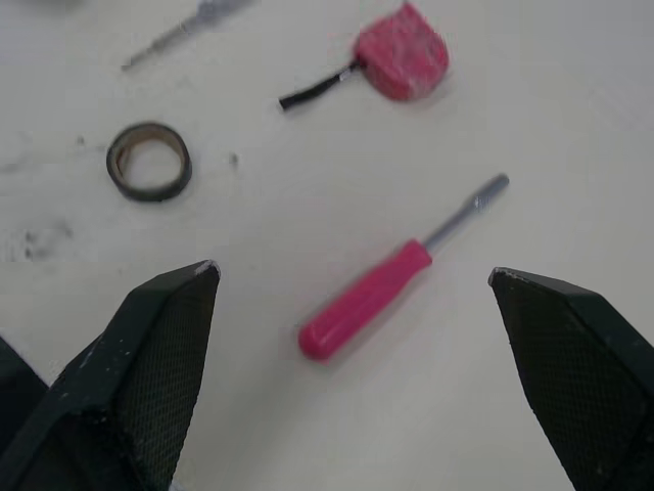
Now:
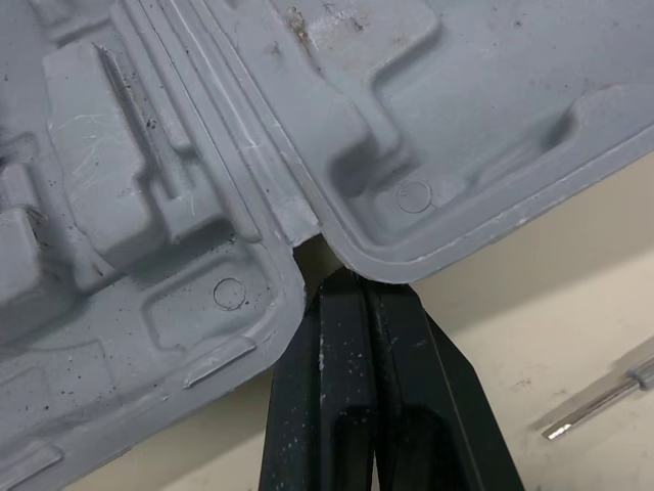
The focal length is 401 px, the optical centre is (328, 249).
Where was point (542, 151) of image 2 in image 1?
out of view
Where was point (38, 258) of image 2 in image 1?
out of view
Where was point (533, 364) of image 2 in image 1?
[81, 58]
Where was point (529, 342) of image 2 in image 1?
[79, 51]
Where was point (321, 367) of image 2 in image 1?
on the gripper
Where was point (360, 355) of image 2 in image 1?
out of view
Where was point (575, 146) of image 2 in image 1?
out of view
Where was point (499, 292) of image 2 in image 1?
[62, 33]
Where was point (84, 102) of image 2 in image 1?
out of view
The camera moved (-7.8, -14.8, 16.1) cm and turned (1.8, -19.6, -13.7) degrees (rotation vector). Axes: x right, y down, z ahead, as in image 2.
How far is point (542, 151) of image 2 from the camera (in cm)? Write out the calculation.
Same point in image 1: out of view, so can't triangulate
Depth ≈ 8.8 cm
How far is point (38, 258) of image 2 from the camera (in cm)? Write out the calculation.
Same point in image 1: out of view, so can't triangulate
Depth ≈ 8.9 cm
